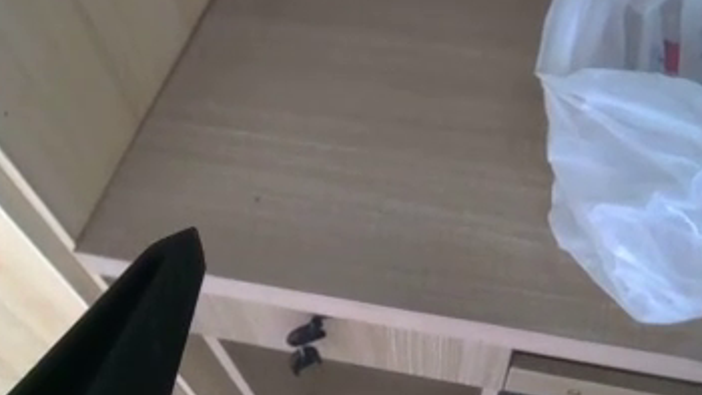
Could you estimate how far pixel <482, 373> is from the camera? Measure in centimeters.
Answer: roughly 52.1 centimeters
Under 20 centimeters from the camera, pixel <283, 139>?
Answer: no
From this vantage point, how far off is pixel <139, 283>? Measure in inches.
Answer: roughly 4.4 inches
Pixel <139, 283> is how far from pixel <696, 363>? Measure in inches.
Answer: roughly 15.4 inches
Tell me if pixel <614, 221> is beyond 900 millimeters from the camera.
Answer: no
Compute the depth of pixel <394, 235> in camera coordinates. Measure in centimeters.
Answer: roughly 46.9 centimeters
